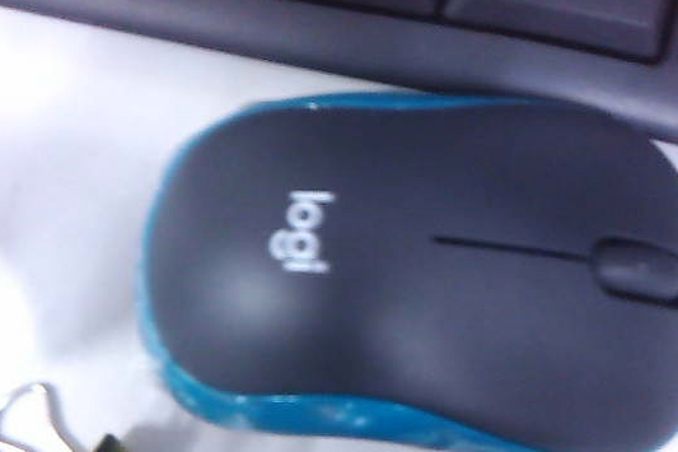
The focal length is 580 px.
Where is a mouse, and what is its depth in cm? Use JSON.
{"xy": [464, 275], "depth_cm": 7.6}
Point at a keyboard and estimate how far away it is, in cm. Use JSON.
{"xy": [654, 54], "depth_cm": 9.7}
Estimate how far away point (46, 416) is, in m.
0.112
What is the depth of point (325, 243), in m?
0.076
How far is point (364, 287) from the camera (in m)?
0.075
